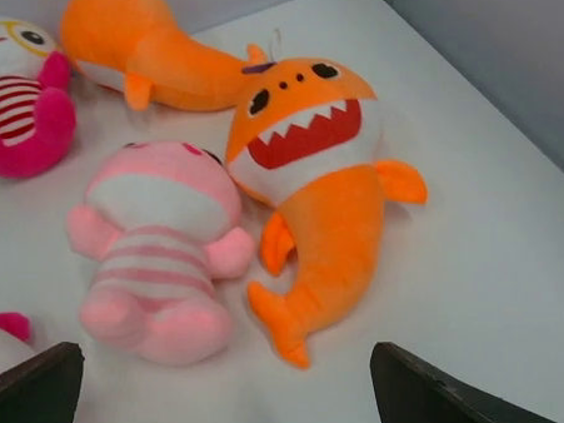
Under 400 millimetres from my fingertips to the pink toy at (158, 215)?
yes
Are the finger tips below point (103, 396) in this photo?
no
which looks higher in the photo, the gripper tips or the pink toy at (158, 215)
the pink toy at (158, 215)
